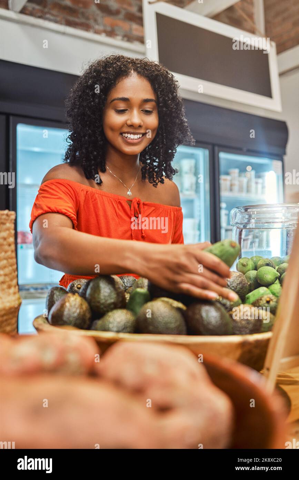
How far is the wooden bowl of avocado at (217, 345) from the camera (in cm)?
53.9
